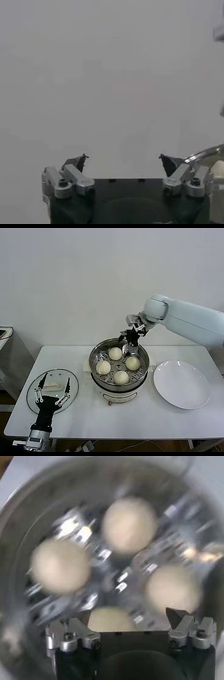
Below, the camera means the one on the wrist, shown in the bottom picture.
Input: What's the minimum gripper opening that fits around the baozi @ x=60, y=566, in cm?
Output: Roughly 7.4 cm.
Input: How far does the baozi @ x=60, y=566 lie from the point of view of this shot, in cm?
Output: Roughly 25.2 cm.
